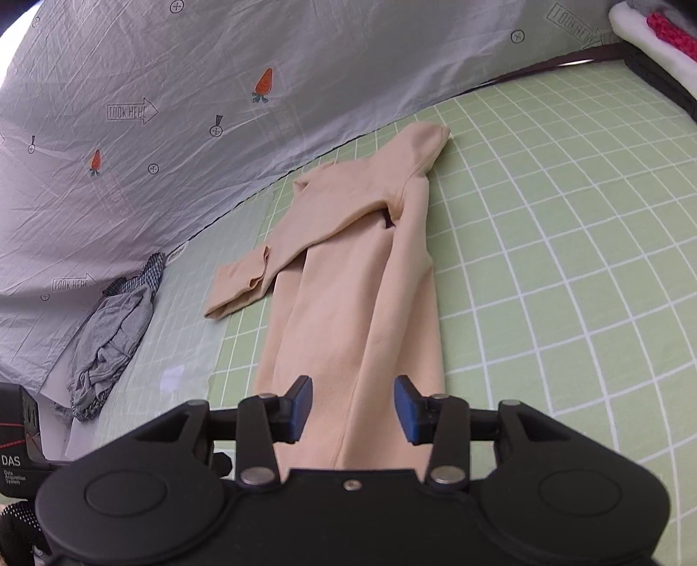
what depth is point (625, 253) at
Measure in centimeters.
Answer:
18.5
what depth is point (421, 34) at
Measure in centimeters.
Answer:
37.6
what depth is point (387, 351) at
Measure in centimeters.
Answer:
21.6
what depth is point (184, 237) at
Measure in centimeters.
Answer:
69.2
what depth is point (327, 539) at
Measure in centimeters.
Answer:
4.0
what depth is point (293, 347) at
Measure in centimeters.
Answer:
26.1
